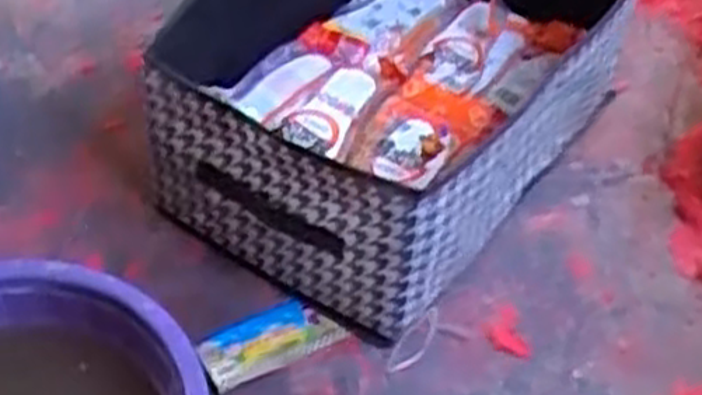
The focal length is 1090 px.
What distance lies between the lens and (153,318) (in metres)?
0.838

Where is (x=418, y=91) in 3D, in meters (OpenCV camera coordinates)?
(0.064, -0.101, 1.042)

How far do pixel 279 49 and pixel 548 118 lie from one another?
0.302m

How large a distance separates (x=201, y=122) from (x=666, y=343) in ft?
1.455

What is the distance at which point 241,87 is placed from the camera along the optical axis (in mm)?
1100

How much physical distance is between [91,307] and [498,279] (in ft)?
1.201

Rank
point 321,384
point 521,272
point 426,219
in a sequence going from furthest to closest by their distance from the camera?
1. point 521,272
2. point 321,384
3. point 426,219

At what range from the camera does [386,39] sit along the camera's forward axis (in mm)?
1130

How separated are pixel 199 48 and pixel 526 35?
351 millimetres

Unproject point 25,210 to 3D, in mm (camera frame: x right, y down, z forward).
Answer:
(-327, 13, 1097)

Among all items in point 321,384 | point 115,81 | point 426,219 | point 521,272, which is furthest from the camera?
point 115,81

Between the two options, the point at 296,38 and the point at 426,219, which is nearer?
the point at 426,219

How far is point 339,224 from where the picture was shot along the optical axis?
877 mm

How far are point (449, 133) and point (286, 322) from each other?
0.228 meters

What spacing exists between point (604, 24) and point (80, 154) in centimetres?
53.4

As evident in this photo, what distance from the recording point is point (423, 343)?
37.04 inches

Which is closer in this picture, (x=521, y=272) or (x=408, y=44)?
(x=521, y=272)

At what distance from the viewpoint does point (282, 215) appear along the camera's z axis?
0.920m

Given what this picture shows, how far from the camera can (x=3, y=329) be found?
87.2cm

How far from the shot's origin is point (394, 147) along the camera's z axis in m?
0.995

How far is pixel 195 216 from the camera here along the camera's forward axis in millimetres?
1005

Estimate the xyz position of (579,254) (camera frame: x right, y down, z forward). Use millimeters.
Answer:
(215, 53, 1026)

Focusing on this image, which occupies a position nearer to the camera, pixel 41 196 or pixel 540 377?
pixel 540 377
